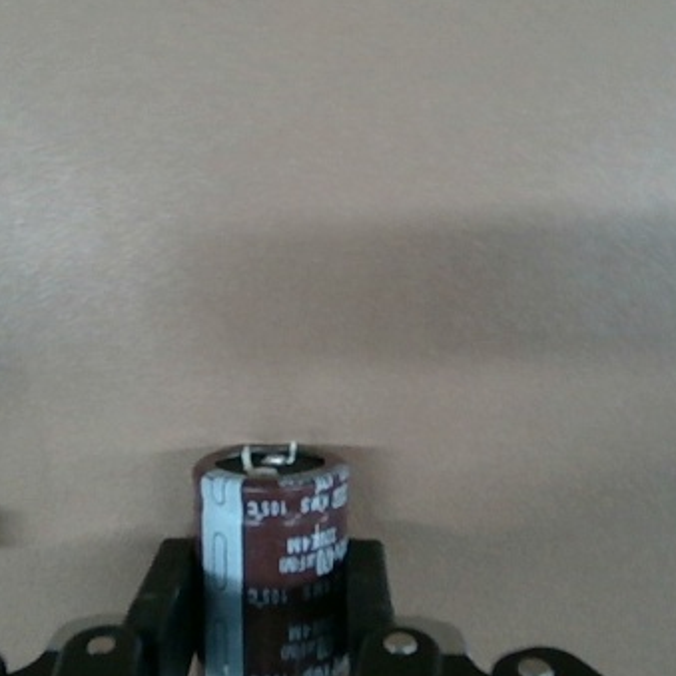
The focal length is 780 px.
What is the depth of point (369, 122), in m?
0.16
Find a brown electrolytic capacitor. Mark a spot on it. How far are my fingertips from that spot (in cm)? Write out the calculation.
Where the fingertips would meet: pixel (268, 611), depth ≈ 16.4 cm
Brown electrolytic capacitor: pixel (274, 571), depth ≈ 13.8 cm
Forward = object depth - fingertip depth = 13.8 - 16.4 = -2.6 cm
Right of the fingertips ≈ 0.3 cm
Down from the fingertips ≈ -1.7 cm
Straight-line distance = √(forward² + right² + down²) = √((-2.6)² + 0.3² + (-1.7)²) = 3.1 cm
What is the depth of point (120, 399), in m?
0.17
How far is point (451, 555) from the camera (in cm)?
16.9
